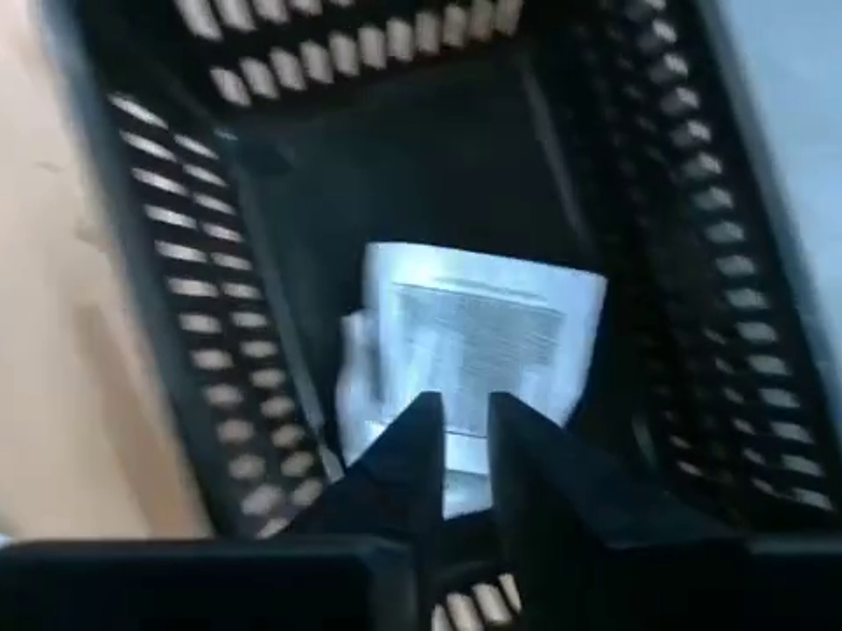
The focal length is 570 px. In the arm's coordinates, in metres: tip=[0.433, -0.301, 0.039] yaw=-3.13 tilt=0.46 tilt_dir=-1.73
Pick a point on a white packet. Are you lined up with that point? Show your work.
White packet: pixel (483, 342)
Where the gripper would land: (450, 402)
Offset right in the image ≈ 0.008 m
Offset up in the image ≈ 0.015 m
Image right, in the arm's axes = (cos(yaw), sin(yaw)) = (cos(-3.13), sin(-3.13)) = (-1.000, -0.012)
Image up, in the arm's axes = (-sin(yaw), cos(yaw)) = (0.012, -1.000)
Move = offset right × image right + offset up × image up = 0.008 × (-1.000, -0.012) + 0.015 × (0.012, -1.000) = (-0.008, -0.015) m
New position = tip + move = (0.433, -0.301) + (-0.008, -0.015) = (0.425, -0.316) m
Length of the move = √((-0.008)² + (-0.015)²) = 0.017 m
Lined up (within 0.02 m)? 0.017 < 0.02, so yes
